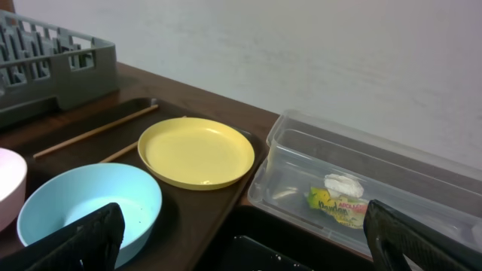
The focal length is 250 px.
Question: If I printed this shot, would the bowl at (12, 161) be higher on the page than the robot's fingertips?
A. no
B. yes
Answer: B

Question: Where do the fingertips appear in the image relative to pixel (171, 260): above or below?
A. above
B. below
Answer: A

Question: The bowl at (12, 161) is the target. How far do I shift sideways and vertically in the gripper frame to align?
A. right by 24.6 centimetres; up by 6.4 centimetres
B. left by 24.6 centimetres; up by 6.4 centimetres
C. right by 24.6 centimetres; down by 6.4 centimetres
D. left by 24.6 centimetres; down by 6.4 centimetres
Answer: D

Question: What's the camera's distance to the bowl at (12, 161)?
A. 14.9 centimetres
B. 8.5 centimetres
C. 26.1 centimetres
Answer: C

